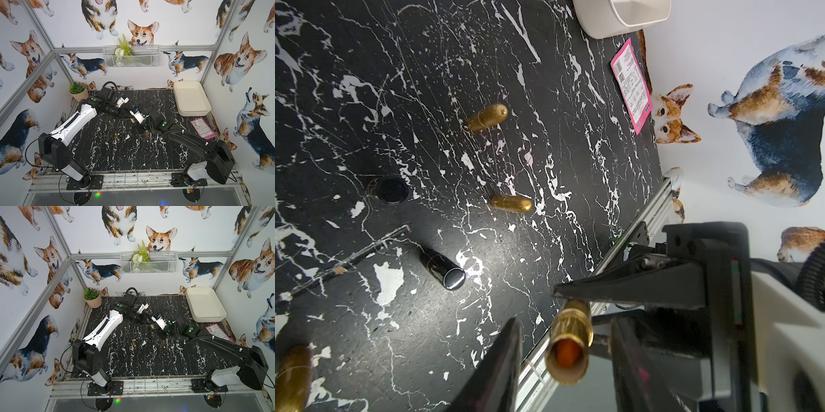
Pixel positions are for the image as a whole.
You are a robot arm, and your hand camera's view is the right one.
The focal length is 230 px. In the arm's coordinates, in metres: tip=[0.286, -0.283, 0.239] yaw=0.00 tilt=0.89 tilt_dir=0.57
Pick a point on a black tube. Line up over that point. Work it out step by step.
Black tube: pixel (442, 267)
Where the gripper would land: (570, 331)
Offset right in the picture ≈ 0.003 m
Offset up in the picture ≈ -0.010 m, after correcting for the viewing angle (in raw pixels, the point is above the landing spot)
Picture right, in the arm's axes = (cos(yaw), sin(yaw)) = (cos(0.00), sin(0.00)) = (1.000, 0.000)
Picture up, in the arm's axes = (-sin(yaw), cos(yaw)) = (0.000, 1.000)
Move = offset right × picture right + offset up × picture up = 0.003 × (1.000, 0.000) + (-0.010) × (0.000, 1.000) = (0.003, -0.010) m
Target = tip + move = (0.286, -0.283) + (0.003, -0.010) = (0.289, -0.293) m
Distance to move = √(0.003² + (-0.010)²) = 0.010 m
Already lined up (within 0.02 m)? 0.010 < 0.02, so yes
